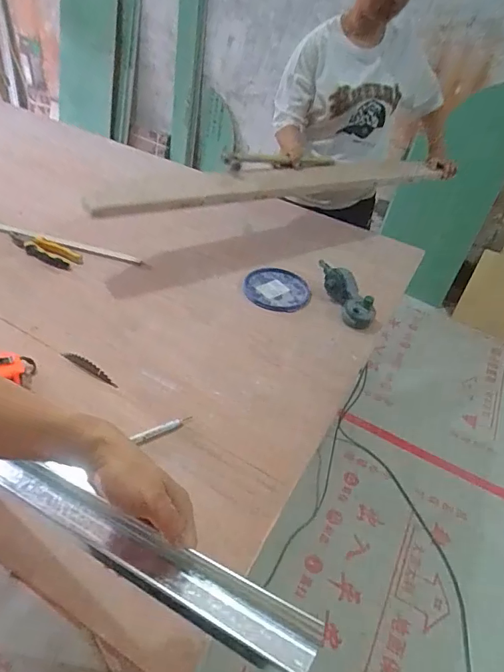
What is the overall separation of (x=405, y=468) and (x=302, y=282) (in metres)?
0.912

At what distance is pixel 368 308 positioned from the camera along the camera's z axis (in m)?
0.993

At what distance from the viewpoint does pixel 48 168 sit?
132.2 centimetres

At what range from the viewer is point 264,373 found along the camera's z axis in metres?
0.847

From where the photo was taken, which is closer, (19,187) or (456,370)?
(19,187)

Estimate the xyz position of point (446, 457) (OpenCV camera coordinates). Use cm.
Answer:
(75.6, 47.2, 174.2)

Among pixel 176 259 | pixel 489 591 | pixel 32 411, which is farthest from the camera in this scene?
pixel 489 591

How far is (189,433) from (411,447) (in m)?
1.215

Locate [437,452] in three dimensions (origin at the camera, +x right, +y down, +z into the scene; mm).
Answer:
(733, 459, 1774)

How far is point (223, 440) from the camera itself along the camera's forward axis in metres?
0.721

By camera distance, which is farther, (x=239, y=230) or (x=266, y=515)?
(x=239, y=230)

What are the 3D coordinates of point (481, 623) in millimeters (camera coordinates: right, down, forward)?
(648, 812, 1265)

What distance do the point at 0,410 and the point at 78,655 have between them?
100.5 cm

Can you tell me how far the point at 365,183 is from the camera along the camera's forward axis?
1.299 metres

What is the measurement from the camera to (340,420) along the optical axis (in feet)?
5.411

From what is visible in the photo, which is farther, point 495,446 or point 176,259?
point 495,446

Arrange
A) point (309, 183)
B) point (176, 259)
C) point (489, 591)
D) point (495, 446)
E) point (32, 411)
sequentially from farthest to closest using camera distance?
point (495, 446) > point (489, 591) > point (309, 183) > point (176, 259) > point (32, 411)

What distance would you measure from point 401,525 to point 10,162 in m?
1.670

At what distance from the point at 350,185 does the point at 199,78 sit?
1175mm

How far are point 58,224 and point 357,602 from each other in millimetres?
1295

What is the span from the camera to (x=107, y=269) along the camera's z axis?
1.015m

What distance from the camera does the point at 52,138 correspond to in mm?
1485

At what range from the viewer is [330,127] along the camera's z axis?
55.66 inches
